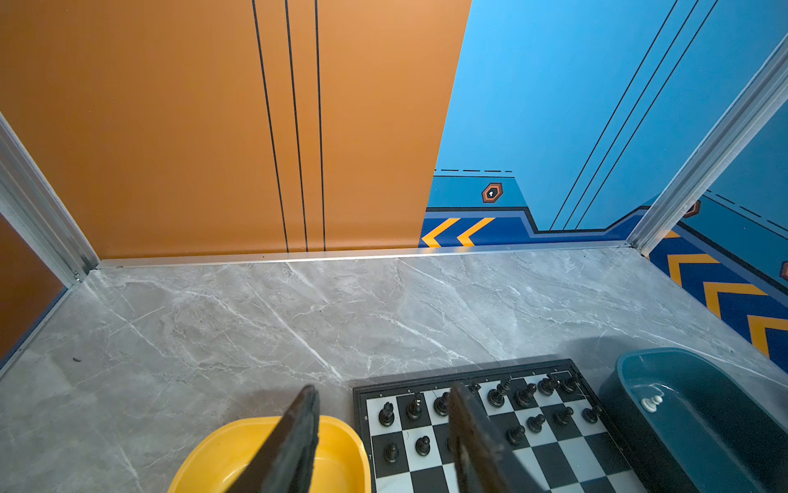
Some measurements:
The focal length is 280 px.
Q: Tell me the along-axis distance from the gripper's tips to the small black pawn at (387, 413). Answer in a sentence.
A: The forward distance from the fingertips along the gripper's pointing direction to the small black pawn at (387, 413) is 13.6 centimeters.
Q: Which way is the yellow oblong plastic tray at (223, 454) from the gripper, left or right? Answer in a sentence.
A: Relative to the end effector, the yellow oblong plastic tray at (223, 454) falls on the left.
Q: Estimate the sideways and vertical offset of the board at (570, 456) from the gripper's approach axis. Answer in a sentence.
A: The in-plane displacement from the gripper axis to the board at (570, 456) amounts to 21.2 centimeters to the right and 25.2 centimeters down.
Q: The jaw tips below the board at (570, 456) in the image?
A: No.
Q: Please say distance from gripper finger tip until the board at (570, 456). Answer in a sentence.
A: The board at (570, 456) sits 34.8 centimeters from the gripper's fingertips.
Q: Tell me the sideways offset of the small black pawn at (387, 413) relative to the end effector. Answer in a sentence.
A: The sideways correction needed to align the end effector with the small black pawn at (387, 413) is 0.6 centimeters to the right.
